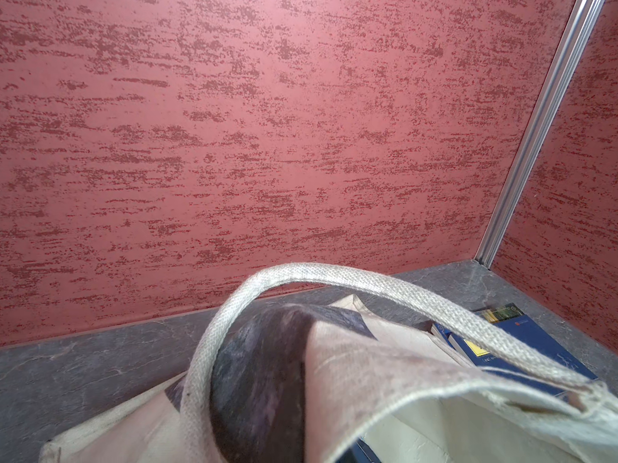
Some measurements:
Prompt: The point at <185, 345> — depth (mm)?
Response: 454 millimetres

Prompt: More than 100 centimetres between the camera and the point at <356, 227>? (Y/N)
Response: N

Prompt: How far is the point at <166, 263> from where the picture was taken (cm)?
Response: 48.3 centimetres

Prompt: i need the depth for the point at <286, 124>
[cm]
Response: 44.1 centimetres

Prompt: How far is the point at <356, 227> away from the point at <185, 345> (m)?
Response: 0.405 metres

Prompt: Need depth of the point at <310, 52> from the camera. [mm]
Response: 406 millimetres

